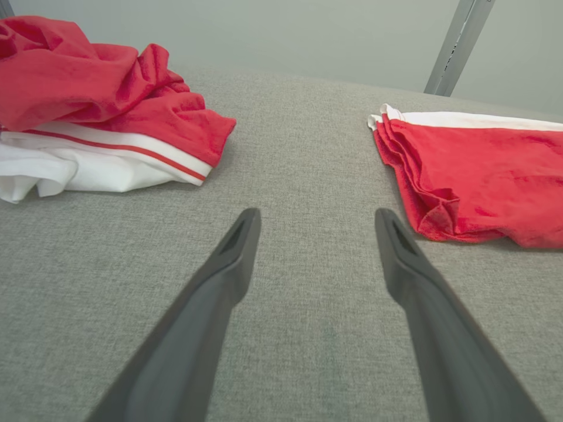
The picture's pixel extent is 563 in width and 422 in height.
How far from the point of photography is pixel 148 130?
19.7 cm

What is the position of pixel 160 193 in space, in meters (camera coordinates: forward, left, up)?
(0.205, 0.083, 0.012)

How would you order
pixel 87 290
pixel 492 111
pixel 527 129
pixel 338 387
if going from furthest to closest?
pixel 492 111 → pixel 527 129 → pixel 87 290 → pixel 338 387

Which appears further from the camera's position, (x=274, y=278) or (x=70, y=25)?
(x=70, y=25)

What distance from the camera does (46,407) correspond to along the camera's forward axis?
0.419 feet

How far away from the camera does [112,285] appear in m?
0.161

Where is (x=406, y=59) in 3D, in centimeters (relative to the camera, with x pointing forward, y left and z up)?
(63.4, -29.1, 35.6)

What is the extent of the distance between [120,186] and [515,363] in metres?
0.257

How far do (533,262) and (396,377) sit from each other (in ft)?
0.435

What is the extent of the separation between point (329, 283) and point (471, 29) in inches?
28.51

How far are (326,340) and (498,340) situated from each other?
0.097 metres

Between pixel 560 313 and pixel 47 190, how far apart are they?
1.087ft

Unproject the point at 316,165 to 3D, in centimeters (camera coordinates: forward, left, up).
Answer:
(23.3, -2.9, 3.7)

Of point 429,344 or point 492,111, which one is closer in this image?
point 429,344

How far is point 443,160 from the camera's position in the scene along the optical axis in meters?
0.235

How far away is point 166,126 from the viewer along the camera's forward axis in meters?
0.196

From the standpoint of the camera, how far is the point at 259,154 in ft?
0.784

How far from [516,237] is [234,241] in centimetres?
18.8

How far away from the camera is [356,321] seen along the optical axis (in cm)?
15.4

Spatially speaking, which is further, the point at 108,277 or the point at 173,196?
the point at 173,196

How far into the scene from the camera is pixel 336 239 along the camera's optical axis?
18.5cm

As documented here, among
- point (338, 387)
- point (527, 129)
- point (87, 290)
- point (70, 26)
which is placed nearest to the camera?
point (338, 387)

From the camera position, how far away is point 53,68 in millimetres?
179
